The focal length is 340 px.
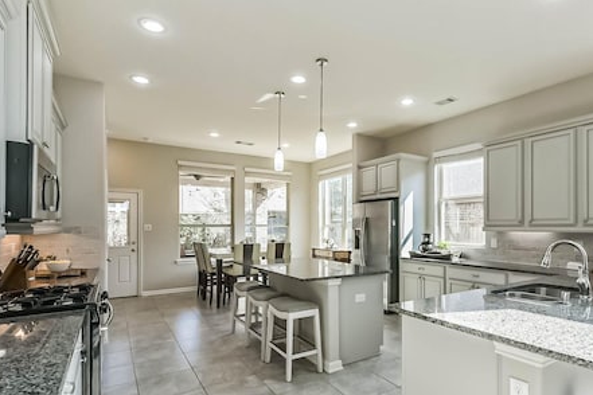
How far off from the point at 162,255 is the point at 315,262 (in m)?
3.86

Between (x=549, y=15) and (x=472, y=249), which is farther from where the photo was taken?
(x=472, y=249)

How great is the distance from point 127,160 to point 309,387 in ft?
18.3

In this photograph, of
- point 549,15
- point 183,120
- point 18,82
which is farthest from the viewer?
point 183,120

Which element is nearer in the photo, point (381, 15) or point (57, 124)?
point (381, 15)

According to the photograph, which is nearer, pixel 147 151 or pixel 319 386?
pixel 319 386

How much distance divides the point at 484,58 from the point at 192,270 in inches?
245

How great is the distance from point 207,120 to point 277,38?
2625 millimetres

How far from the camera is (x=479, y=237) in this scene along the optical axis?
4.45 m

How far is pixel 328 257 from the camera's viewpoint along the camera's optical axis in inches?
281

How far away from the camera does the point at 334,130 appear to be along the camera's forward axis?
18.4 ft

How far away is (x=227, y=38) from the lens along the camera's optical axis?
297 centimetres

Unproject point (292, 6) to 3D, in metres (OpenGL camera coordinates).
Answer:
(-0.01, 1.32, -2.50)

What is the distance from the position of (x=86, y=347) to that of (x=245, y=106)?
3.31 metres

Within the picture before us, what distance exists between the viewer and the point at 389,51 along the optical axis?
307cm

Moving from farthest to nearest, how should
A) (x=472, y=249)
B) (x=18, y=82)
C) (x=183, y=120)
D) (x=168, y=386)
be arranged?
1. (x=183, y=120)
2. (x=472, y=249)
3. (x=168, y=386)
4. (x=18, y=82)

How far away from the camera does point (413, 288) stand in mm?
4542

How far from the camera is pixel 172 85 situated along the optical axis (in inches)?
158

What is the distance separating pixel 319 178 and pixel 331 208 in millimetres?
810

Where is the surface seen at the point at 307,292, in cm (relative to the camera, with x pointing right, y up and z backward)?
(13, -100, -353)

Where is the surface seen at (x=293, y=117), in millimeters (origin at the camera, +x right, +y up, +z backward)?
(-7, 1116, -5001)

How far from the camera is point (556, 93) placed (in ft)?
11.9

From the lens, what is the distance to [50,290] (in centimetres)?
246
